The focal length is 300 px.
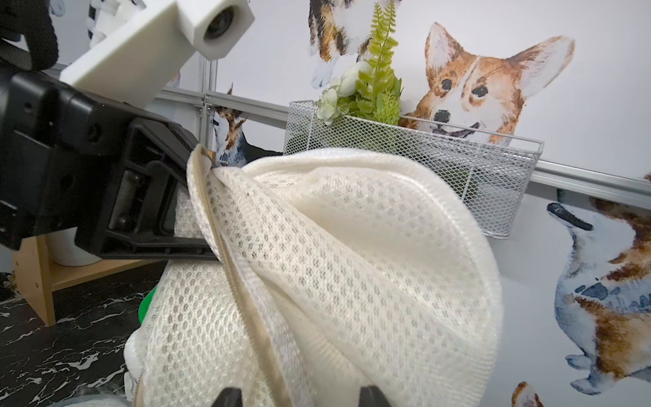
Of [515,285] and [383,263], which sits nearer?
[383,263]

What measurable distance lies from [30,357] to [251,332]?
0.582 m

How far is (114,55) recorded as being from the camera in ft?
0.481

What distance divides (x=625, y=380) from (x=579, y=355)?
5.6 centimetres

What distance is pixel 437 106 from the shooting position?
55.3cm

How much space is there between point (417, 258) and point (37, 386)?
0.580 m

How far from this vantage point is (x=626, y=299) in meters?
0.455

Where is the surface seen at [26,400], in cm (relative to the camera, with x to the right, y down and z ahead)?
(-42.6, 26.1, 36.8)

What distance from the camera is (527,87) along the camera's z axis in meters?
0.493

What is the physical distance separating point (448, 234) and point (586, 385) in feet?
1.826

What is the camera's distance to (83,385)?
1.342 ft

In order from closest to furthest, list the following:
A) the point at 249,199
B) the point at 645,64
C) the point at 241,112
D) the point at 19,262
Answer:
the point at 249,199, the point at 645,64, the point at 19,262, the point at 241,112

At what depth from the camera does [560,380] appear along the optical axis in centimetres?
49.9

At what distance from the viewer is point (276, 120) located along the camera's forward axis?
0.749m

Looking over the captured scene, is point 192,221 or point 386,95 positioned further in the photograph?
point 386,95

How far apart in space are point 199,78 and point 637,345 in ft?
3.343

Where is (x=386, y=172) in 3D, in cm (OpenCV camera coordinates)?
(2.9, -1.3, 14.8)

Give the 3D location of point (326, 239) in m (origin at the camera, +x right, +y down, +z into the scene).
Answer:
(0.000, 0.015, 0.133)

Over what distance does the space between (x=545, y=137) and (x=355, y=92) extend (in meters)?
0.293

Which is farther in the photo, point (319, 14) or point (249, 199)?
point (319, 14)

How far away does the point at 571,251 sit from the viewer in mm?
483

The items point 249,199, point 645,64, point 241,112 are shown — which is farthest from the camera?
point 241,112

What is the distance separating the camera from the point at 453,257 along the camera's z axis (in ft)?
0.464
